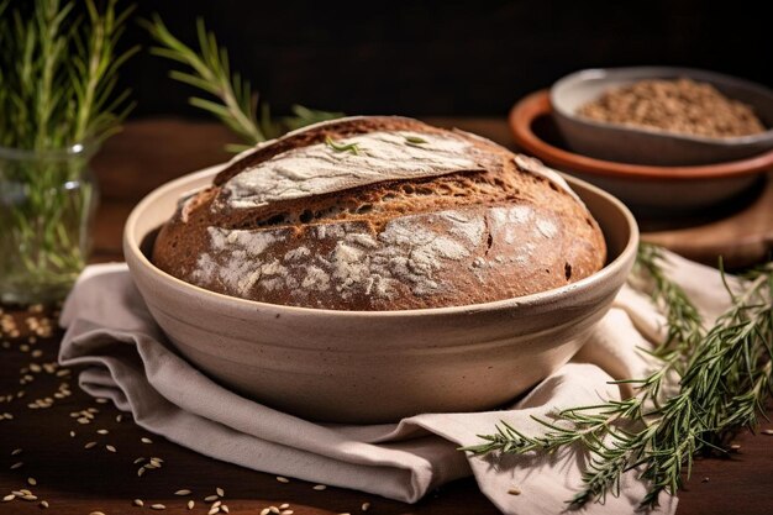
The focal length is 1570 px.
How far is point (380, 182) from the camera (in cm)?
81.9
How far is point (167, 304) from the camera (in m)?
0.80
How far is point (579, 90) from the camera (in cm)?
124.0
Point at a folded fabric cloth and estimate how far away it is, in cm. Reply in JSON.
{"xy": [366, 447], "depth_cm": 77.0}
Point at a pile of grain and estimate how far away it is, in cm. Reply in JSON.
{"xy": [674, 108], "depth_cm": 118.4}
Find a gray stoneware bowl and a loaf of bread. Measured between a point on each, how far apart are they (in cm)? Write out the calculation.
Gray stoneware bowl: at (376, 339), depth ≈ 75.4 cm
Loaf of bread: at (379, 220), depth ≈ 80.3 cm
Gap in the image plane ≈ 5.8 cm
Depth gap = 80.3 - 75.4 = 4.9 cm
Total distance = sqrt(gap in the image plane^2 + depth gap^2) = sqrt(5.8^2 + 4.9^2) = 7.6 cm
